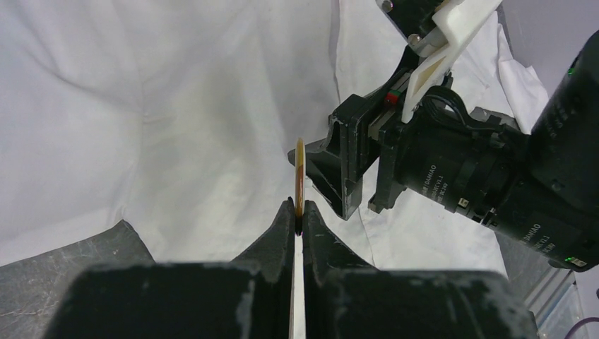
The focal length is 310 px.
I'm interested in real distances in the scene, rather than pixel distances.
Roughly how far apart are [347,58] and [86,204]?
0.282 metres

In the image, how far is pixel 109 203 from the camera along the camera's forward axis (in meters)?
0.220

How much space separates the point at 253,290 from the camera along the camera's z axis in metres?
0.034

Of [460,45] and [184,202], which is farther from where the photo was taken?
[184,202]

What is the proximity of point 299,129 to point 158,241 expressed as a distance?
0.531ft

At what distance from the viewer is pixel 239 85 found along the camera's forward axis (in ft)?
0.907

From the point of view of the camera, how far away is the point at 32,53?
7.15 inches

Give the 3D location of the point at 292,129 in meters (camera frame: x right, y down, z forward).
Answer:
(-0.012, -0.041, 0.304)

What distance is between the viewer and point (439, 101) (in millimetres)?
180

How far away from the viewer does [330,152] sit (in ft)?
0.649

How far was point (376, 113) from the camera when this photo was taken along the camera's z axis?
16.9cm

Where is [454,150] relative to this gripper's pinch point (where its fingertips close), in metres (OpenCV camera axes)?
(0.086, -0.030, 0.021)

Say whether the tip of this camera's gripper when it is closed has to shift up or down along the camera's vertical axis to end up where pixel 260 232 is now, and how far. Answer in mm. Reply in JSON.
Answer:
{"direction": "down", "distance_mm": 38}

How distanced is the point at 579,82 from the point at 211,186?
9.34 inches

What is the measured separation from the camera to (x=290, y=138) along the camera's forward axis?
303 mm

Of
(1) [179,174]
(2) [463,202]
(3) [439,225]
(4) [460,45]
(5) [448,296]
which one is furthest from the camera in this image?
(3) [439,225]

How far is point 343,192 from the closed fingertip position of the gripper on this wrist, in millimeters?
65

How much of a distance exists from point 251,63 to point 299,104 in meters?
0.061

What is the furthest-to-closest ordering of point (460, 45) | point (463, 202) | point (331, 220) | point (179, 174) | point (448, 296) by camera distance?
point (331, 220) > point (179, 174) > point (463, 202) > point (460, 45) > point (448, 296)

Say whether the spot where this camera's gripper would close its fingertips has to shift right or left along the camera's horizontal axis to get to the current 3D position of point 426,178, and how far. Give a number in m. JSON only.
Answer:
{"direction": "right", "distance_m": 0.075}

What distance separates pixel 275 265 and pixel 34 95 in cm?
20.0

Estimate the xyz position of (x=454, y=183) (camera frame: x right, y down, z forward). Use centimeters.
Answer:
(8.5, 0.8, 17.2)

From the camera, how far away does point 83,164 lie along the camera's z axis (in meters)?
0.200

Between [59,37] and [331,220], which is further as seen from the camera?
[331,220]

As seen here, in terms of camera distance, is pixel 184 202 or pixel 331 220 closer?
pixel 184 202

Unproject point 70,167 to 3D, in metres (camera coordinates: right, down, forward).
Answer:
(-0.152, -0.002, 0.196)

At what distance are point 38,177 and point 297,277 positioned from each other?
19.5 cm
